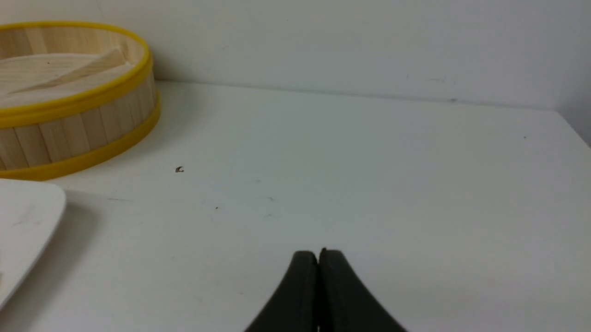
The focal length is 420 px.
Find the distance between the spot at (21, 296) and the camera. Use centimetres.
=> 27.8 centimetres.
Depth reading at the spot at (81, 86)? Use centimetres.
=> 45.9 centimetres.
distance from camera to the spot at (335, 121)? Use centimetres.
=> 47.8 centimetres.
Is the spot at (131, 298) more distant from the camera than 10 centimetres?
=> Yes.
